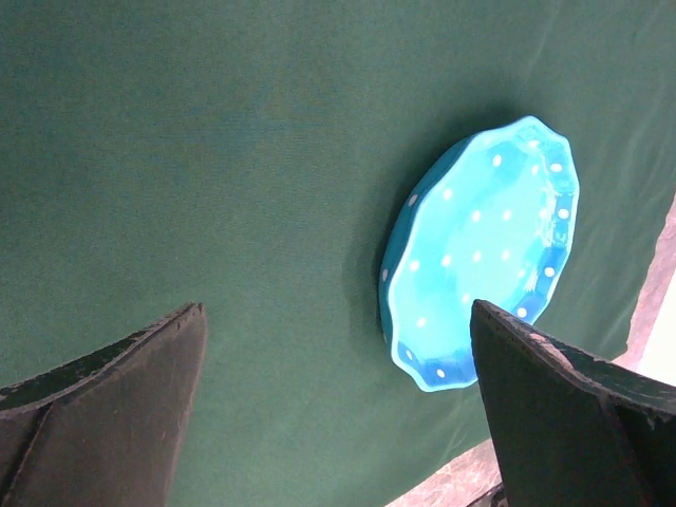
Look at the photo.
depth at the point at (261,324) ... 9.5 inches
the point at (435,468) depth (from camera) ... 16.2 inches
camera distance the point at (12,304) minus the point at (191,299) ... -1.8 inches
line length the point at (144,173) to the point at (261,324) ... 3.9 inches
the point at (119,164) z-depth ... 6.9 inches
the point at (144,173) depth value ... 7.2 inches
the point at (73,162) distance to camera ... 6.5 inches
